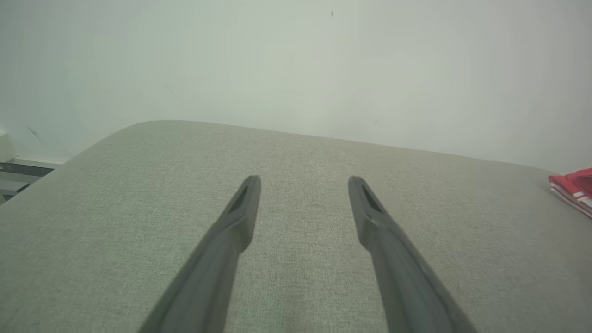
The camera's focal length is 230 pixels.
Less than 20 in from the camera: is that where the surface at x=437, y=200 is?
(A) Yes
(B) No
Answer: (A)
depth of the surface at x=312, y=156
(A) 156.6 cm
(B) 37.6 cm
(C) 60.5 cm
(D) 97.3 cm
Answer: (B)
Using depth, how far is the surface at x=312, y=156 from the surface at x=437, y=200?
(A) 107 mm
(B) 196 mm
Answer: (B)
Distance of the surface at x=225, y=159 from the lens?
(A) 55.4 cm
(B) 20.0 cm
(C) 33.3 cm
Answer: (C)
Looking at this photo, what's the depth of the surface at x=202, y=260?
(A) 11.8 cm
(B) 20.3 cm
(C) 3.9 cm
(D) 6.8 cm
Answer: (D)
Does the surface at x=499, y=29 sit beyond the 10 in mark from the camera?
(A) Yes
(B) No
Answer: (A)
